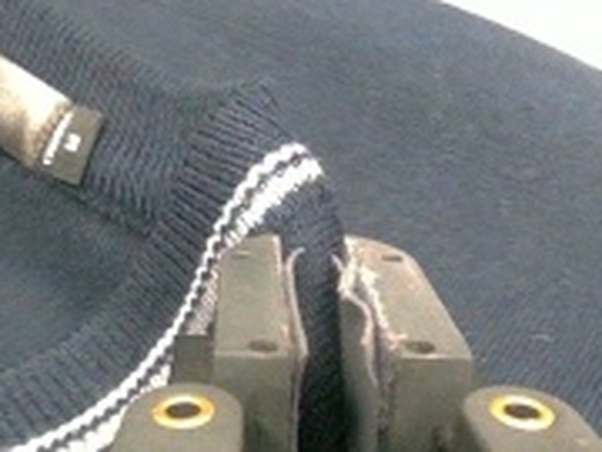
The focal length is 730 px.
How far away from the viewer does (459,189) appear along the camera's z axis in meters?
0.184

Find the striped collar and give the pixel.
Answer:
(215, 239)

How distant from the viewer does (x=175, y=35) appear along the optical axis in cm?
22.1

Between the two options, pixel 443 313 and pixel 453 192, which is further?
pixel 453 192

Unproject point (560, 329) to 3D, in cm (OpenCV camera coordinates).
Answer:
(5.6, 2.3, 16.0)

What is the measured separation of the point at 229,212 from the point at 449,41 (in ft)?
0.381

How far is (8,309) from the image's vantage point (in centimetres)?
14.4

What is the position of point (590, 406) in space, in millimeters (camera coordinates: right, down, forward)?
(57, 36, 144)

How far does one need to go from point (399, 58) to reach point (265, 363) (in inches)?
5.77

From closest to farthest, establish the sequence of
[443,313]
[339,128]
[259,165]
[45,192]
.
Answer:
1. [443,313]
2. [259,165]
3. [45,192]
4. [339,128]

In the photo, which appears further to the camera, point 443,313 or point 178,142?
point 178,142

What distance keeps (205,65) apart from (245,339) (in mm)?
148

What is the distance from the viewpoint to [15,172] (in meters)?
0.158

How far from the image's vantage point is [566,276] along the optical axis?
16.9 centimetres

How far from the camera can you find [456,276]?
0.554 ft

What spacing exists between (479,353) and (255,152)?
0.069 m

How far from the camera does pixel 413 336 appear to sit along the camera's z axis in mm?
81

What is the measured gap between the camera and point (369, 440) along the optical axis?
84 millimetres
